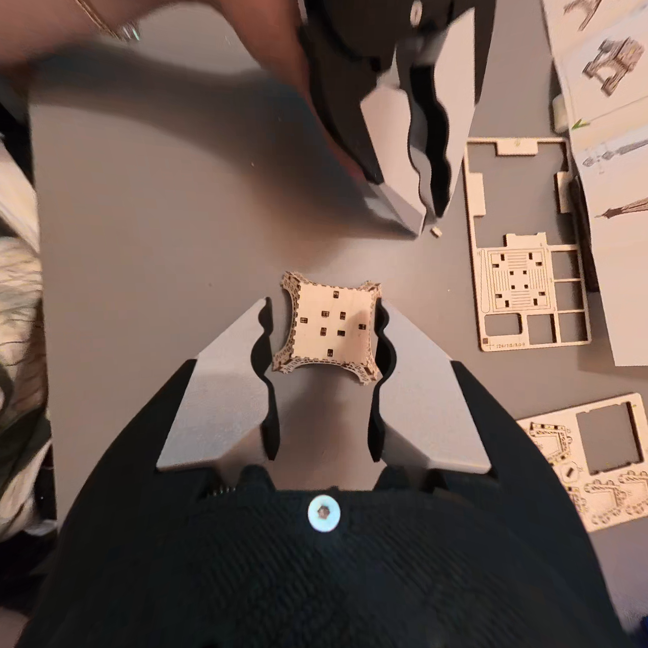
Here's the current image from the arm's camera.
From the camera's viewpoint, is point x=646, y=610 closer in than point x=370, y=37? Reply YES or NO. NO
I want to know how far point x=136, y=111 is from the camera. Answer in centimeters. 19.4 cm
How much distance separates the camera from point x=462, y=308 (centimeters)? 20.8 cm
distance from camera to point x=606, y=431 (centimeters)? 21.1 cm
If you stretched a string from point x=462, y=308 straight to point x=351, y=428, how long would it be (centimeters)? 12.3 cm
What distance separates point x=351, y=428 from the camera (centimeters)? 19.5 cm
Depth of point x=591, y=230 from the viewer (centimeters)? 20.1 cm
